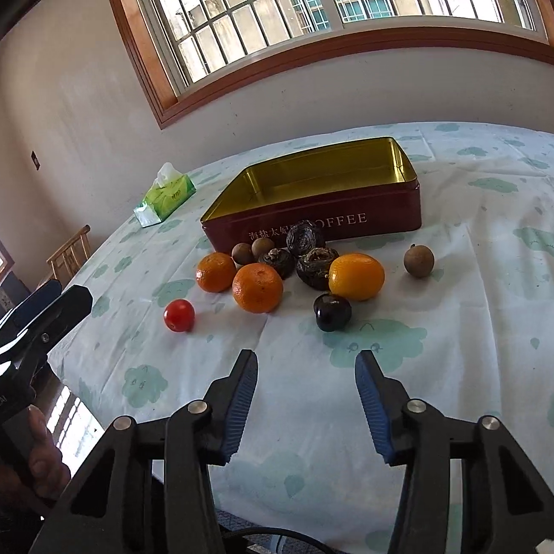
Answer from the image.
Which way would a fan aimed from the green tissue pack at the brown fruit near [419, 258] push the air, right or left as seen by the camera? right
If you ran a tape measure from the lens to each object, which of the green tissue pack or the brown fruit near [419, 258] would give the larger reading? the green tissue pack
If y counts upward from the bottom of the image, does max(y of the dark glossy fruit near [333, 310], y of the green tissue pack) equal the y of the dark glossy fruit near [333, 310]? no
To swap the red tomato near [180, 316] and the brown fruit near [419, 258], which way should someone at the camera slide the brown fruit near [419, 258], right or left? left
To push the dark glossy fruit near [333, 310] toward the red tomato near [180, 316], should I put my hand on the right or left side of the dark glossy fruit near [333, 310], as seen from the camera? right
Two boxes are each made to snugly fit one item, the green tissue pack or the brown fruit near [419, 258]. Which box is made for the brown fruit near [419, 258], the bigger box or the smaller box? the smaller box
